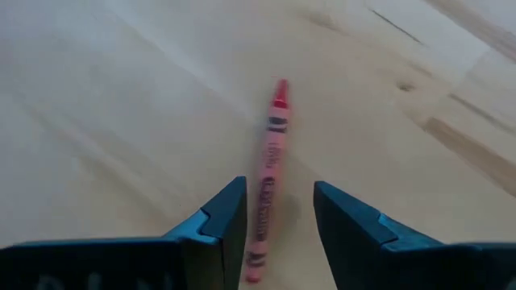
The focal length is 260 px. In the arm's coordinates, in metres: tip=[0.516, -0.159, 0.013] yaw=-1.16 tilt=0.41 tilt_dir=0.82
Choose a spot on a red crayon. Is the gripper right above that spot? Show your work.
Red crayon: at (268, 172)
Where the gripper would land: (290, 185)
Offset right in the image ≈ -0.010 m
Offset up in the image ≈ 0.005 m
Image right, in the arm's axes = (cos(yaw), sin(yaw)) = (cos(-1.16), sin(-1.16)) = (0.399, -0.917)
Image up, in the arm's axes = (-sin(yaw), cos(yaw)) = (0.917, 0.399)
Move = offset right × image right + offset up × image up = -0.010 × (0.399, -0.917) + 0.005 × (0.917, 0.399) = (0.001, 0.011) m
Target = tip + move = (0.516, -0.159) + (0.001, 0.011) = (0.517, -0.148) m
Length of the move = √(0.001² + 0.011²) = 0.011 m
Lined up (within 0.02 m)? 0.011 < 0.02, so yes
